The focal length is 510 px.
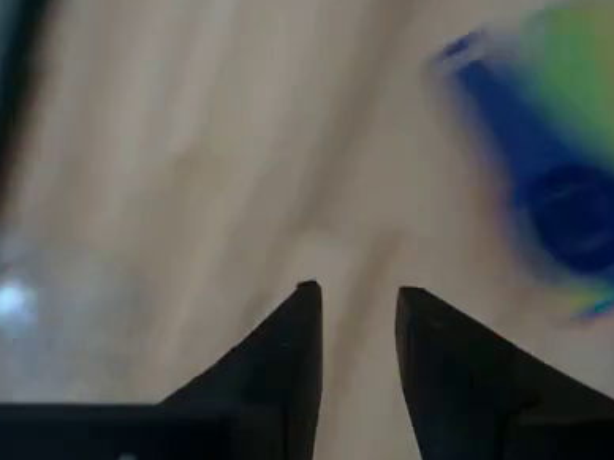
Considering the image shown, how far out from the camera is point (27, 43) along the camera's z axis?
0.399m

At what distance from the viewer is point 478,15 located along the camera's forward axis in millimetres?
298

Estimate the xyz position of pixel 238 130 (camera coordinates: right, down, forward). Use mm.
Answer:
(-47, -68, 350)

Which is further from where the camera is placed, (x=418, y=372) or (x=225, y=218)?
(x=225, y=218)

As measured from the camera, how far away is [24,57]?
401 mm

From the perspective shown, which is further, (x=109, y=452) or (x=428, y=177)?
(x=428, y=177)

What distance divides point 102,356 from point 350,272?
0.206 metres

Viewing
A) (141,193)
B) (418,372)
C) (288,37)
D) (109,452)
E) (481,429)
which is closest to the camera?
(109,452)

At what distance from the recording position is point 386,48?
12.44 inches

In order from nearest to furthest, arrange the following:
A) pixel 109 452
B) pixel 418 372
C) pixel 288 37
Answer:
1. pixel 109 452
2. pixel 418 372
3. pixel 288 37

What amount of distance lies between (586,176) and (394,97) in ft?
0.412

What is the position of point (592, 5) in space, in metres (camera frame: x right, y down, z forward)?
(0.160, -0.126, 0.278)

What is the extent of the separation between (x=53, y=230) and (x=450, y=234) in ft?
0.986

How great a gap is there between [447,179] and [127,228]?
23.2cm

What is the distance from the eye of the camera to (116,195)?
38.4 cm

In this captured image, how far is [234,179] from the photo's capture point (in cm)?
35.2

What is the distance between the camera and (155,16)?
14.50 inches

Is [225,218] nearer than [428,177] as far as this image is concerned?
No

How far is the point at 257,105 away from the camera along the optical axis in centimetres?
34.5

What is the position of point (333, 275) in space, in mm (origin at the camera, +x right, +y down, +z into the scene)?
(17, 30, 332)

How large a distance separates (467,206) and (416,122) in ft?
0.196

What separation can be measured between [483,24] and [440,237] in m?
0.129

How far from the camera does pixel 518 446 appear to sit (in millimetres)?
57
